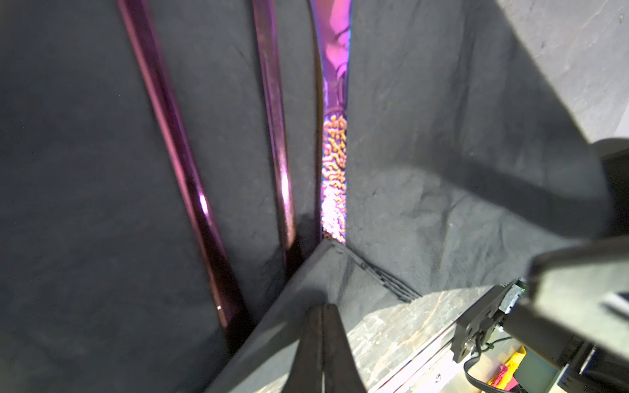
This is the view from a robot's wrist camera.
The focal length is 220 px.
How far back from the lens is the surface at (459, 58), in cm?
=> about 9.5 cm
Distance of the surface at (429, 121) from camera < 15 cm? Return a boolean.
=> true
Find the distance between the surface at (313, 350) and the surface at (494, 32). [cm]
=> about 14.8 cm
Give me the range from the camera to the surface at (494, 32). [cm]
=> about 10.4 cm
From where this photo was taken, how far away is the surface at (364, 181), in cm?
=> about 9.1 cm
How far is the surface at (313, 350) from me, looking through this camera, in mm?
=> about 69 mm
